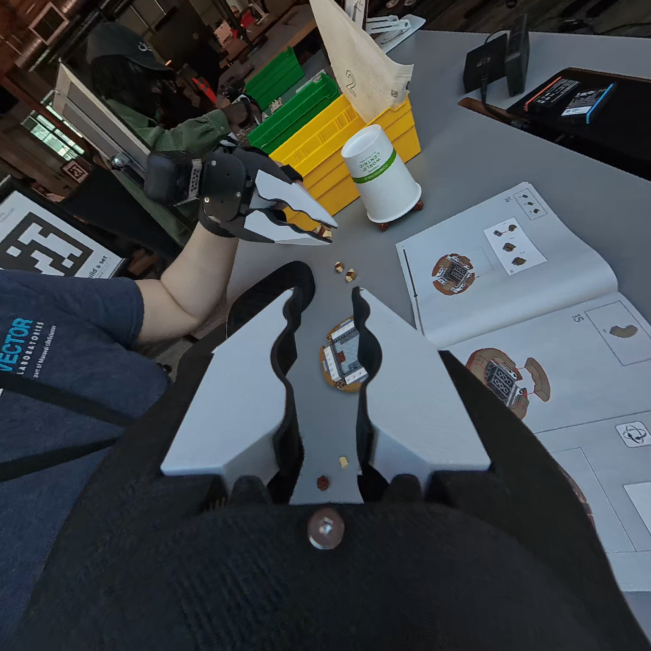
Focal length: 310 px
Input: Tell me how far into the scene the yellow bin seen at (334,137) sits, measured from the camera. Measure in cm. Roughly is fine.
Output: 66 cm
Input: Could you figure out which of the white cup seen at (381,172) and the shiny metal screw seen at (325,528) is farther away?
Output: the white cup
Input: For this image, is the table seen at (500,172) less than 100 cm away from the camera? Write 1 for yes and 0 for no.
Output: 1
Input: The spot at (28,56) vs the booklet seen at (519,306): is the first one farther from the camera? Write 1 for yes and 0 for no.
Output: 1
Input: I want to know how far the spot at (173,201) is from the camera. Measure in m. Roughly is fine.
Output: 0.29 m
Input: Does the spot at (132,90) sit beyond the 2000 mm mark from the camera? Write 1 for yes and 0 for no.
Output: 0
